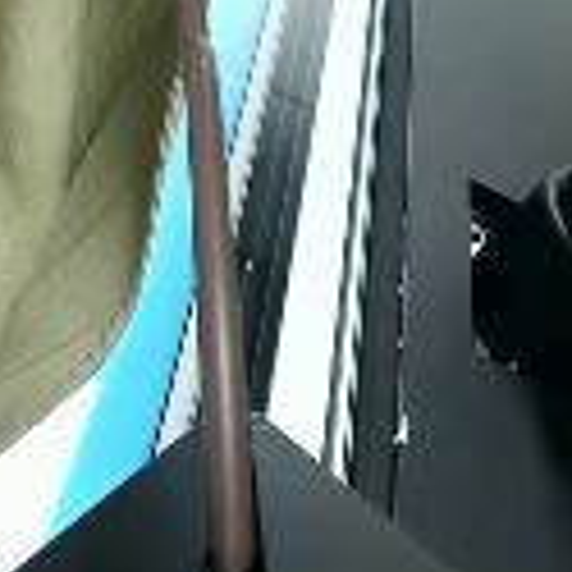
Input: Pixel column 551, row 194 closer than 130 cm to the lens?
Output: Yes.
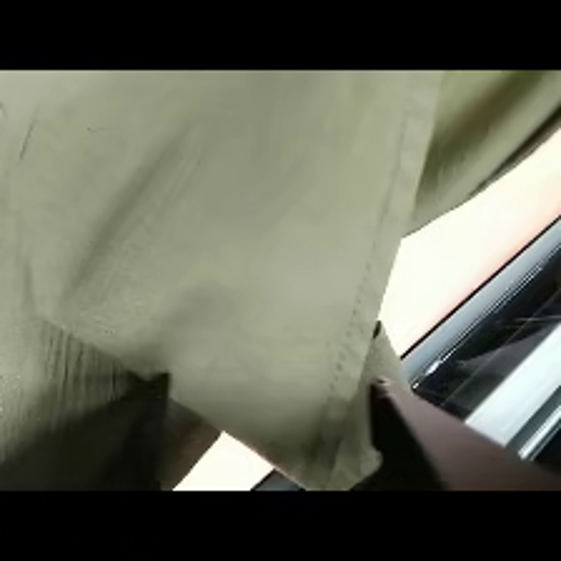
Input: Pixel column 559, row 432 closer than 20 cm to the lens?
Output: No.
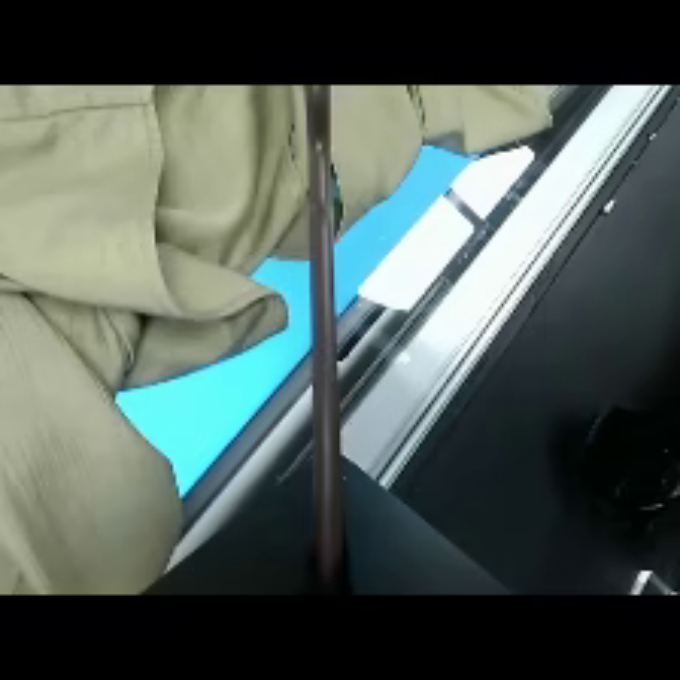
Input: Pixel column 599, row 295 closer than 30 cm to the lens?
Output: No.
